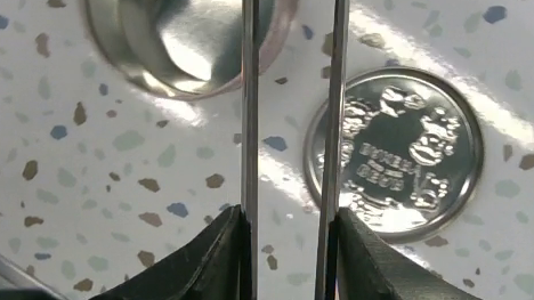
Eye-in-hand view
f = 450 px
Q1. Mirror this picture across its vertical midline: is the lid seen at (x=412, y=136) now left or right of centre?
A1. left

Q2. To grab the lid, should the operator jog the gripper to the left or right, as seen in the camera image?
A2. right

